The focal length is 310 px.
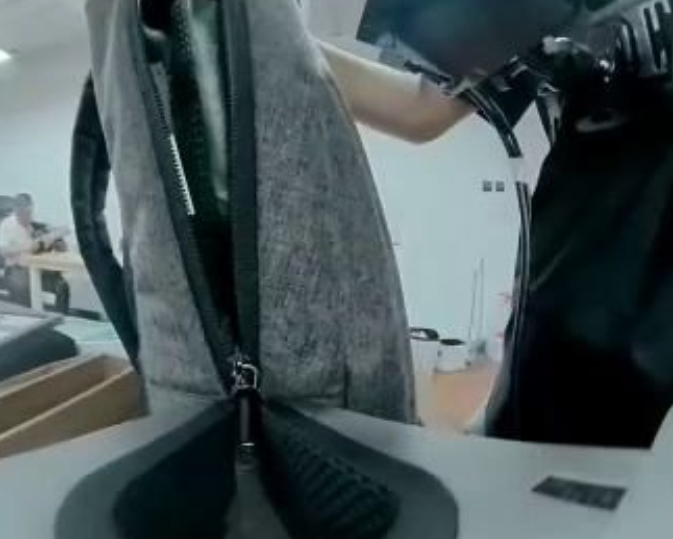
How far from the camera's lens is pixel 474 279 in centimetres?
270.6

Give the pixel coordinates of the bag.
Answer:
[309,207]

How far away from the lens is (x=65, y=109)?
1.920m

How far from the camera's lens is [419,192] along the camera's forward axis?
8.252 feet

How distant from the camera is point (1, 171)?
1886 millimetres

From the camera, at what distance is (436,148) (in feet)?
8.101

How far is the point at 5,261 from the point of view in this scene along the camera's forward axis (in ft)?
5.203

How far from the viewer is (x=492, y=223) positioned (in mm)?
2649

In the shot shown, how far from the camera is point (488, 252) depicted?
2.685 metres

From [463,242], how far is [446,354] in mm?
901

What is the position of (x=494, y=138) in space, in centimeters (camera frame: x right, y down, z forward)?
(136.4, -104.6, 252.5)

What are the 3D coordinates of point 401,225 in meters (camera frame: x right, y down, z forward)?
(0.512, -0.337, 2.538)
